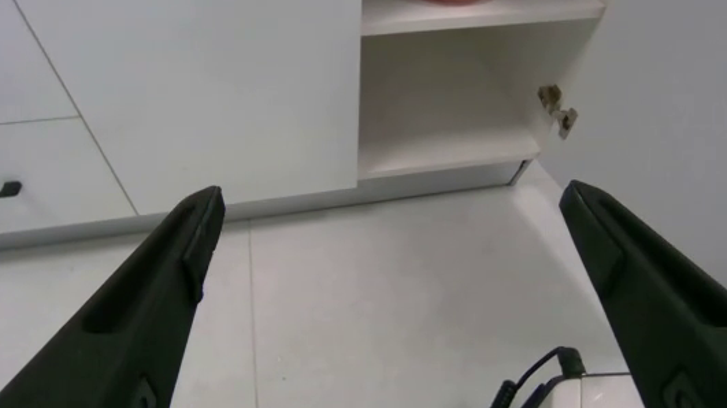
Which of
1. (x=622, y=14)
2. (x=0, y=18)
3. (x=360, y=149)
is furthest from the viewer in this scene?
(x=360, y=149)

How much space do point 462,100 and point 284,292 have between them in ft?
1.756

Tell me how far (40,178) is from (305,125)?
398 millimetres

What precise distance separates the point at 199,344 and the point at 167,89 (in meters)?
0.391

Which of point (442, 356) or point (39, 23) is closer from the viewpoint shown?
point (39, 23)

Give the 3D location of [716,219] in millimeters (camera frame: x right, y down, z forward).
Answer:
(452, 20, 565)

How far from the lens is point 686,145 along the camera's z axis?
58.1 centimetres

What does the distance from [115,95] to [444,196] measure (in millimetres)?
614

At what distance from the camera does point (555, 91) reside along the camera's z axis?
0.793 m

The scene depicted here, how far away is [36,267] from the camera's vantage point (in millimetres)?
791

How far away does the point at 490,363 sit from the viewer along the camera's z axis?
2.302ft

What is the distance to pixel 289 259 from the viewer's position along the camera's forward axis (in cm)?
81.9

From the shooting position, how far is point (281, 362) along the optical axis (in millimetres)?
692

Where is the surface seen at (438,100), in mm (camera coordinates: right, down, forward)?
(156, -214, 946)

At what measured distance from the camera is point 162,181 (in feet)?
2.307

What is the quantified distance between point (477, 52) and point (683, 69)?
55.7 cm

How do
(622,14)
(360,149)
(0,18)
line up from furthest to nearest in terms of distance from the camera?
(360,149) > (622,14) > (0,18)

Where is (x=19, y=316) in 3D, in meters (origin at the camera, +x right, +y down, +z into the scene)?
(-0.572, 0.188, 0.727)

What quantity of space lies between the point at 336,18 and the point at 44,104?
1.267ft

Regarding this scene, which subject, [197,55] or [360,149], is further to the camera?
[360,149]

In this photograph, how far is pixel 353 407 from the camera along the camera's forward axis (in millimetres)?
650

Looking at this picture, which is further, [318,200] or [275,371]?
[318,200]

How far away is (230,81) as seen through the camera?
59.7cm
